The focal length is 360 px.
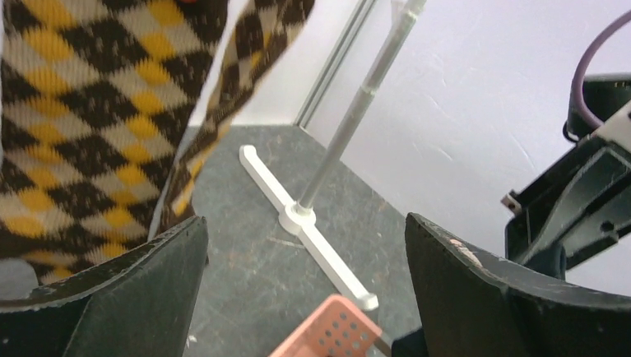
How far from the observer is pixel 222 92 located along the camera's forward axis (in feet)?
0.585

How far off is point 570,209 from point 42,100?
0.332 metres

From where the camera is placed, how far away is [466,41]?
2.466 ft

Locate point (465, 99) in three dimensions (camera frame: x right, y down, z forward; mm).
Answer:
(321, -169, 766)

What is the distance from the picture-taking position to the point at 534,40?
68.5cm

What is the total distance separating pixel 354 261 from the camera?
59.8 cm

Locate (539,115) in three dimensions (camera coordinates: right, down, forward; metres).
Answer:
(0.436, -0.123, 0.694)

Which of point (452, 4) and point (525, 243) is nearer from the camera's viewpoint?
point (525, 243)

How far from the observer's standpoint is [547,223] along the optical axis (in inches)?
10.53

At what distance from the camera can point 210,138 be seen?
0.186 meters

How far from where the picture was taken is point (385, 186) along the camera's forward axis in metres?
0.887

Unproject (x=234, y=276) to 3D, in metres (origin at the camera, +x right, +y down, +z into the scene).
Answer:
(-0.104, 0.125, 0.450)

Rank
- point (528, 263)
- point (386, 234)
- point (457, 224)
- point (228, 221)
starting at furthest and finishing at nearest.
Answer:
point (457, 224) > point (386, 234) > point (228, 221) > point (528, 263)

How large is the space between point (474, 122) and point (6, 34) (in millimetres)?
779

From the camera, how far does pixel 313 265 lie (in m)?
0.542

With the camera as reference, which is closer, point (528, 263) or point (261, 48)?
point (261, 48)

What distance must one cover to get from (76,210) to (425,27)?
2.611 feet

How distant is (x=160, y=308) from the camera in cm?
10.0

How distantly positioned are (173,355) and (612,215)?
0.298 meters

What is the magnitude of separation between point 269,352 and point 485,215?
574mm

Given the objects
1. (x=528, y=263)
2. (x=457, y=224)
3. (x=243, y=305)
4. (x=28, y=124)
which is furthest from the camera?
(x=457, y=224)

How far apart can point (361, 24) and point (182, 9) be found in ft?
2.637

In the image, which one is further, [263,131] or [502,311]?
[263,131]
